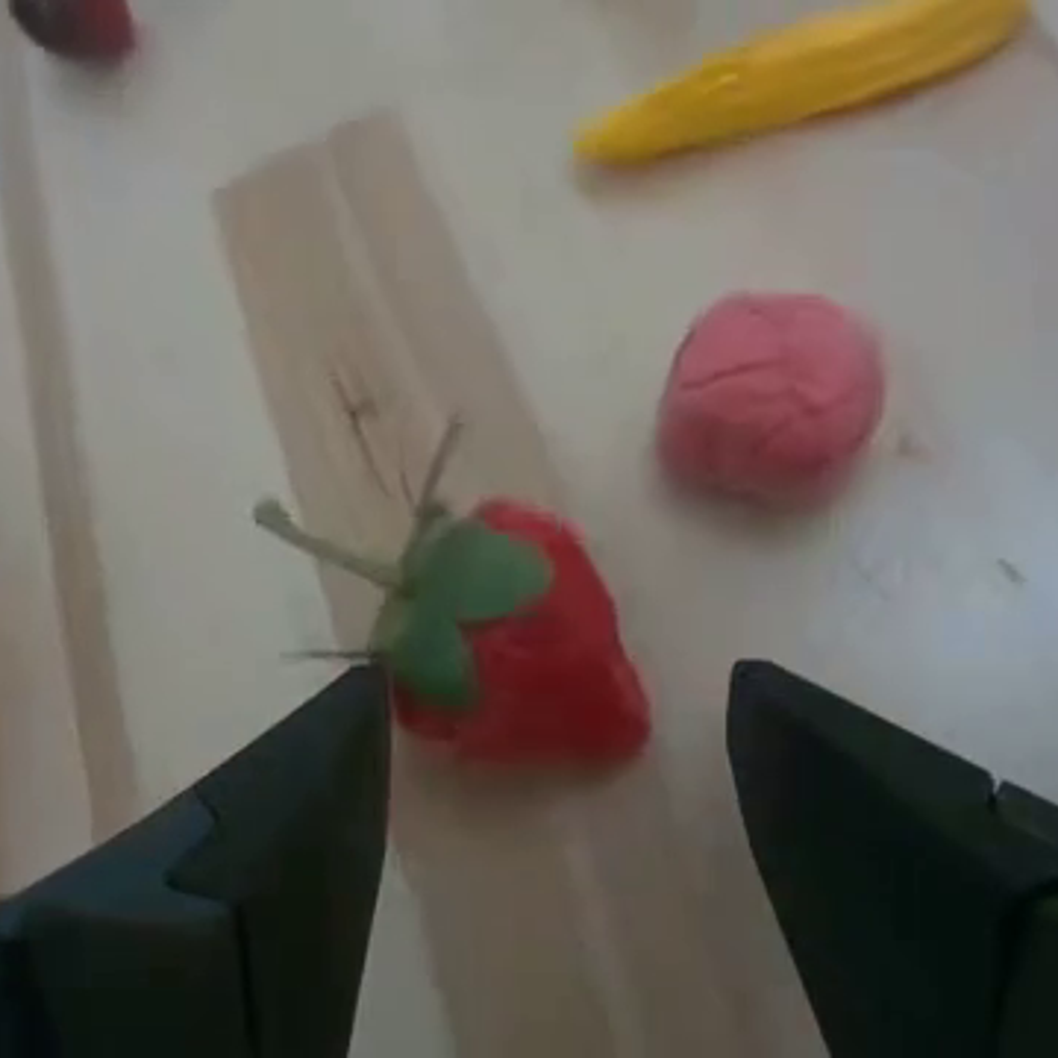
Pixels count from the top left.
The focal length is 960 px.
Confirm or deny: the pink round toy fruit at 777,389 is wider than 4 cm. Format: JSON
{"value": false}

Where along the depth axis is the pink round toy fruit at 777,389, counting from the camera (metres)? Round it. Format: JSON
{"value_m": 0.11}

